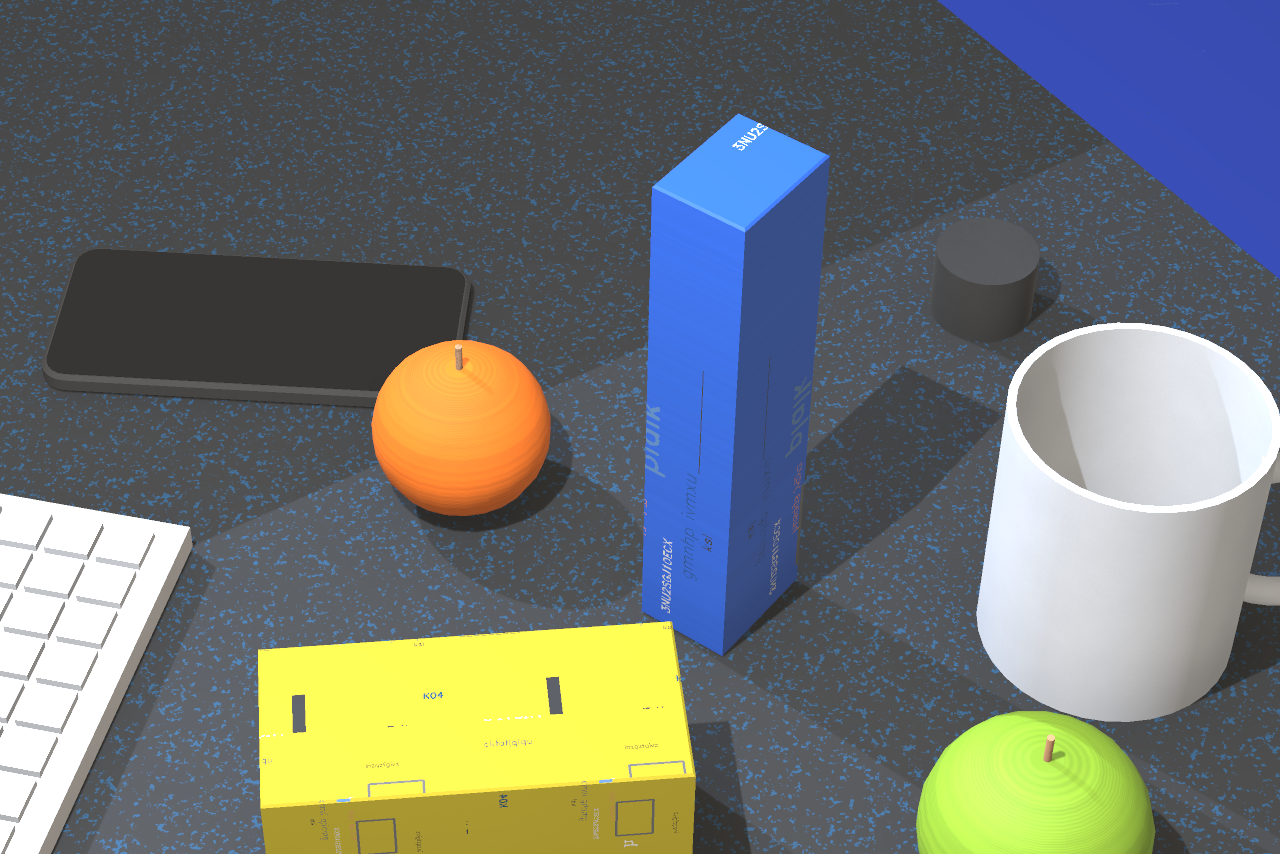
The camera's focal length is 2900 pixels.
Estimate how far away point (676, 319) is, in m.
0.915
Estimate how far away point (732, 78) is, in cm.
124.0
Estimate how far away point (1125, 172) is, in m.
1.199
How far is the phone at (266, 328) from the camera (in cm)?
111.3
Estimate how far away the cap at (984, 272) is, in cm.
115.5
